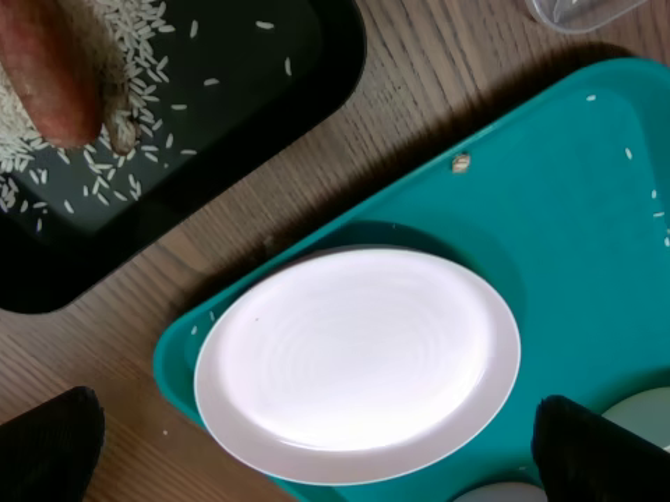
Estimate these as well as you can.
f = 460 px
Prompt: Quick sanity check: is the black tray at pixel (25, 269) closer than 400 millimeters to the end effector tips? Reply YES or NO.
Response: YES

Prompt: Should the jaws be shifted right to match up with the teal tray at pixel (543, 218)? Reply YES or NO.
Response: YES

Prompt: Camera-to-teal tray at pixel (543, 218) range in millimetres?
Response: 240

